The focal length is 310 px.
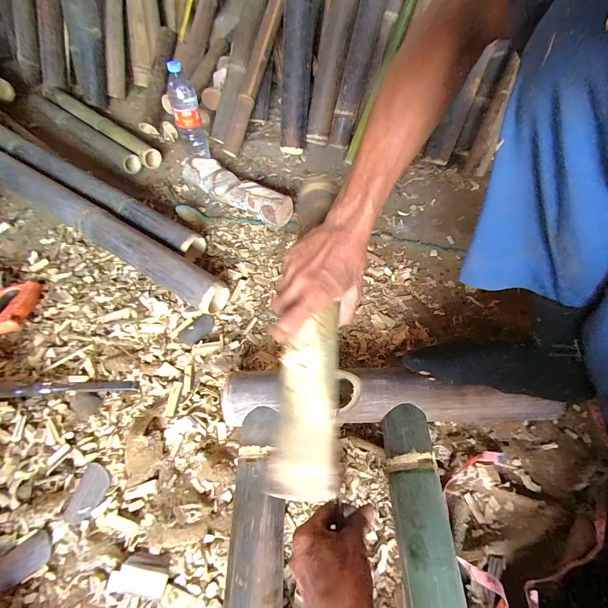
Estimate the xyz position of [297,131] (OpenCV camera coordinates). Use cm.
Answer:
(-1.7, -46.9, 84.8)

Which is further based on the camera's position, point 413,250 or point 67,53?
point 67,53

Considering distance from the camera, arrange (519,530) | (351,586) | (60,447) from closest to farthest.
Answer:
(351,586)
(519,530)
(60,447)

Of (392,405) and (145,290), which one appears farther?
(145,290)

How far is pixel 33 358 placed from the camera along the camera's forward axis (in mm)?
563

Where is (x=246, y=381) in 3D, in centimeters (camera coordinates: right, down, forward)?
(-8.5, 11.5, 47.1)

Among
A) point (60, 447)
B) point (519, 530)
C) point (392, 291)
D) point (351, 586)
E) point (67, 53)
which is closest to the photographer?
point (351, 586)

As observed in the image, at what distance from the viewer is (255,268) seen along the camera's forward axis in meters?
0.674

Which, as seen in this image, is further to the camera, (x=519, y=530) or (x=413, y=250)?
(x=413, y=250)

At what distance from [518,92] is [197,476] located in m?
0.551

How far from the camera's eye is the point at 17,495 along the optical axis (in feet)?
1.489

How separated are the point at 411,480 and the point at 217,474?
26.8 centimetres

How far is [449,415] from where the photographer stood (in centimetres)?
45.1

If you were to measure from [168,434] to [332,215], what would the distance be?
16.41 inches

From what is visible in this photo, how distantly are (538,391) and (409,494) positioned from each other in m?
0.218

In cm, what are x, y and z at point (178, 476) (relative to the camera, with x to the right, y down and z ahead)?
(-18.3, 25.3, 46.5)

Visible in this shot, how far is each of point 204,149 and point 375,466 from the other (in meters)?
0.883

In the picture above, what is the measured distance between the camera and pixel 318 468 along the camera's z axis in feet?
0.997

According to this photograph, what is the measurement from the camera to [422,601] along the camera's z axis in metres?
0.331

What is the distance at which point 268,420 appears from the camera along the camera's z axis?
445 millimetres

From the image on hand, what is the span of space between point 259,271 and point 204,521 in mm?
437

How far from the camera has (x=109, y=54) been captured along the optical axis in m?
1.032

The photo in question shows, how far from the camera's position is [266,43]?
84.1cm
